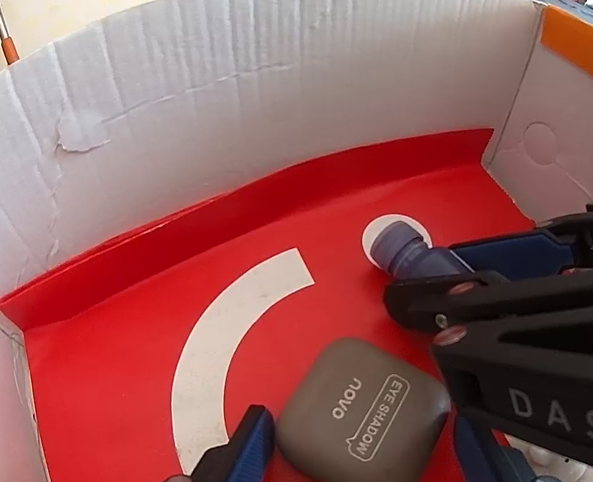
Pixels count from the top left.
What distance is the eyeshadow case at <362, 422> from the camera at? 9.7 cm
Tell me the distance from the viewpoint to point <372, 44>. 12.9 cm
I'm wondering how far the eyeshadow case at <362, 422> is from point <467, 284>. 5.0 cm
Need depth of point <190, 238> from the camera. 15.4 cm
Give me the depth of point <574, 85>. 12.7 cm
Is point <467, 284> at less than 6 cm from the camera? no
